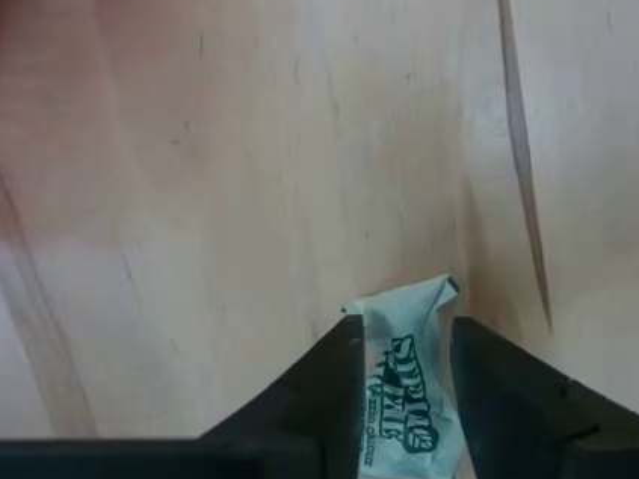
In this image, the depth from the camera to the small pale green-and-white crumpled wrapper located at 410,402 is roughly 11.0 cm.
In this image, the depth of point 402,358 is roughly 10.9 cm.
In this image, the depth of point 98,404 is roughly 13.1 cm.
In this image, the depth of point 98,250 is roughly 12.3 cm.
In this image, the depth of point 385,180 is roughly 10.9 cm.
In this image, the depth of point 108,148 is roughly 11.8 cm.
